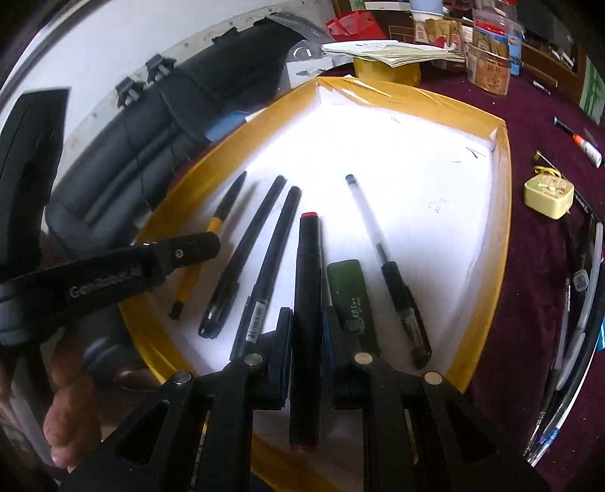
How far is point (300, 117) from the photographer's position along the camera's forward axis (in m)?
0.23

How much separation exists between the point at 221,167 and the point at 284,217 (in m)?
0.09

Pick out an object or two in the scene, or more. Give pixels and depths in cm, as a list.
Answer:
- red-capped marker (309, 303): 12.0 cm

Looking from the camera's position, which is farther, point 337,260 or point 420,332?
point 337,260

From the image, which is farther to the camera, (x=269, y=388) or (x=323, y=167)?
(x=323, y=167)

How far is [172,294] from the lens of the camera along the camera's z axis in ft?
0.52

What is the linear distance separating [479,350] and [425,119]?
231mm

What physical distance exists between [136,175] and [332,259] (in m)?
0.99

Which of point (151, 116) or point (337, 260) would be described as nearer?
point (337, 260)

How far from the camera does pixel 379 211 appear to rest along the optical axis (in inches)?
6.12

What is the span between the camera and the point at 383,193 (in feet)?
0.53

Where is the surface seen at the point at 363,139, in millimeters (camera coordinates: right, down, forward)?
(57, -110, 196)

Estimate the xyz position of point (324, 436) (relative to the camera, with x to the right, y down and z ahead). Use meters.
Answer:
(0.011, 0.095, 0.095)

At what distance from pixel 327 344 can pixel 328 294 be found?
0.158 feet

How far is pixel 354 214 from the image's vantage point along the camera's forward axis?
158 mm

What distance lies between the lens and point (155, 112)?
0.69 meters

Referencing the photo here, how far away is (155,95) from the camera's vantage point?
0.66 metres

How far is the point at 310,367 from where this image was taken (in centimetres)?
10.1
